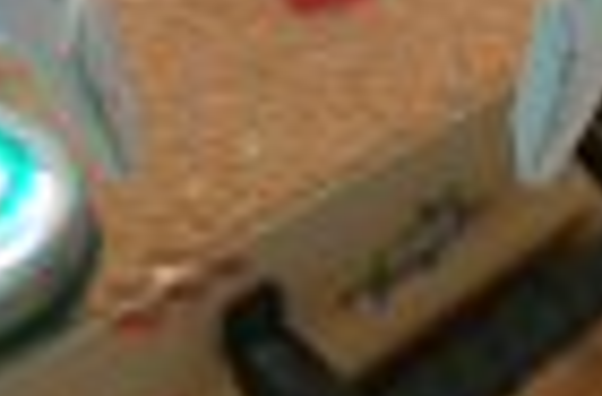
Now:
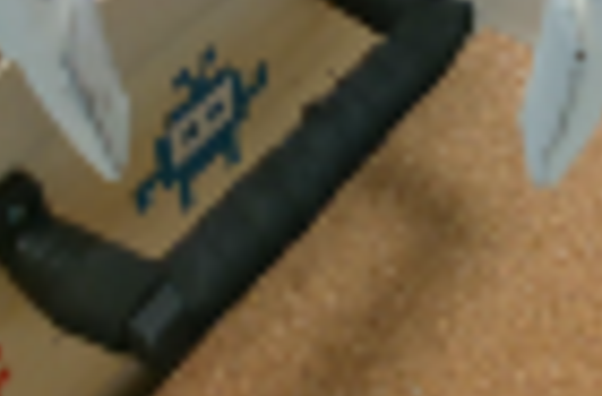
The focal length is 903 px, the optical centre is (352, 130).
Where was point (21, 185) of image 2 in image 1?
[269, 296]
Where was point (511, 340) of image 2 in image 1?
out of view
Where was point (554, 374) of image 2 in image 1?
out of view
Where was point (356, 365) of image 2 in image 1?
out of view
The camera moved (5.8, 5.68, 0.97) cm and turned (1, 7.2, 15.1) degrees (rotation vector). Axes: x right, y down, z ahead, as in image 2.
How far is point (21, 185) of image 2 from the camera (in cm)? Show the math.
In image 1: (269, 296)
Lens distortion: small
Corrected for the turn = (269, 296) rotated by (-1, -7.2, -15.1) degrees = (203, 346)
Parallax in x = 203 − 21 = 182 px
Pixels from centre = 203 − 352 = -149 px
Depth = (focal length × move right − pixels from centre × move ahead) ÷ parallax = (903 × 5.8 − (-149) × 0.97) ÷ 182 = (5237.4 − (-144.53)) ÷ 182 = 5381.93 ÷ 182 = 29.6 cm
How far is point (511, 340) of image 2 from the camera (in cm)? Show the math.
In image 1: out of view, so can't triangulate
Depth by eye ≈ 45.9 cm
